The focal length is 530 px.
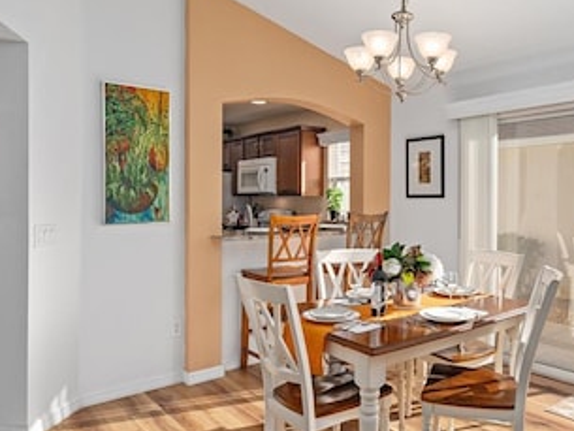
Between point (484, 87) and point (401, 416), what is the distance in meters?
2.63

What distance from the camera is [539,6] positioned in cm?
310

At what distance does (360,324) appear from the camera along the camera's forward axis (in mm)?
2423

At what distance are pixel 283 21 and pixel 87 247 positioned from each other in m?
2.22

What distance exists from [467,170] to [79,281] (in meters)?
2.97

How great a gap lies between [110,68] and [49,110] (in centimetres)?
56

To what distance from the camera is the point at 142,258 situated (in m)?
3.99

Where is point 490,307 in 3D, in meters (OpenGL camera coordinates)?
(1.08, -0.49, -2.66)

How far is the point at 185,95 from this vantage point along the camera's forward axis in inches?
161

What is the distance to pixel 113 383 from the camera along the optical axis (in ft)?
12.8

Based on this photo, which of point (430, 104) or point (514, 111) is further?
point (430, 104)

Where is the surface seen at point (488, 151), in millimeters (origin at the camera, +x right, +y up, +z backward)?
(1673, 531, -4143)

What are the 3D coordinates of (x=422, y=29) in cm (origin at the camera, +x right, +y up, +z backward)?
(100, 137, -373)

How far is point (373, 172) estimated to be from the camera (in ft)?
16.2

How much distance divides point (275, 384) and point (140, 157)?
1991 mm

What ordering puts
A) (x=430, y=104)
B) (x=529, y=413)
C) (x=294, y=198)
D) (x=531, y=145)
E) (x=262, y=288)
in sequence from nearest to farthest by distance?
(x=262, y=288) < (x=529, y=413) < (x=531, y=145) < (x=430, y=104) < (x=294, y=198)

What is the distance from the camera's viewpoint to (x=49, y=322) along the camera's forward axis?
3.50 meters

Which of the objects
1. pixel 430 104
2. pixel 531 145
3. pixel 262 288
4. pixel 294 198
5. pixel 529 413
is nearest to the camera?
pixel 262 288

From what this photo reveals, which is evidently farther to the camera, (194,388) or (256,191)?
(256,191)

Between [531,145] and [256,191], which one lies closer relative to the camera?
[531,145]

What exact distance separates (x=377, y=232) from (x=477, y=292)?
153cm

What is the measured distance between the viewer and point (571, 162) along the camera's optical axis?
141 inches

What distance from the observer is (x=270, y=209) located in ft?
24.4
